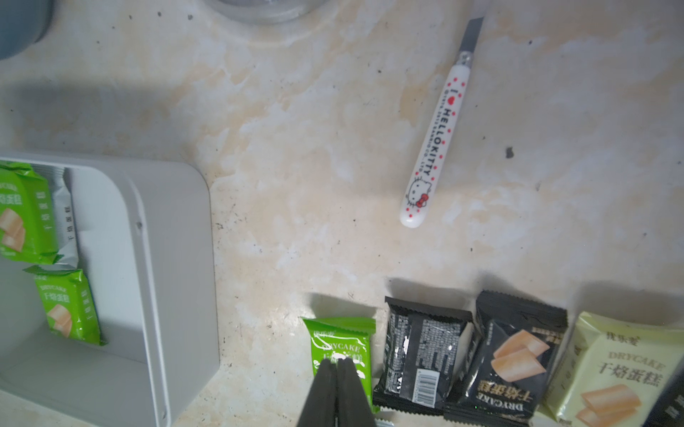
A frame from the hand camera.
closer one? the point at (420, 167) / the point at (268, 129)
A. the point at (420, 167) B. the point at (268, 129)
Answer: A.
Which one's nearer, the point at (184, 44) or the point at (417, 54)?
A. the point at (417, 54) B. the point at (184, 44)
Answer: A.
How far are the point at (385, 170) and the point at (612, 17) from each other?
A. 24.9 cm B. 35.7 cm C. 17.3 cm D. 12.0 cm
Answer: D.
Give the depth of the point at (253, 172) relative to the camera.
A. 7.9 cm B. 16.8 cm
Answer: B.
